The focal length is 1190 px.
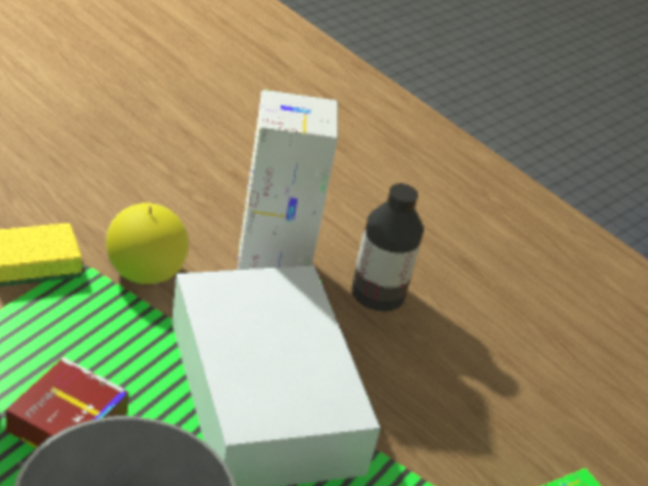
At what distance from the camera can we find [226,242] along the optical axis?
1.31 metres

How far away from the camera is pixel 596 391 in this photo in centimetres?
122.4

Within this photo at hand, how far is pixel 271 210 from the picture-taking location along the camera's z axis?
3.909 feet

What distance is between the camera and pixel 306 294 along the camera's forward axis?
1.17m

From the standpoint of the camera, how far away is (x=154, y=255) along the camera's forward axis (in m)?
1.19

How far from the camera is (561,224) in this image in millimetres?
1441

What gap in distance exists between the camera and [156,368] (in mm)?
1150

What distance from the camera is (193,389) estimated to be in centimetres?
112.0
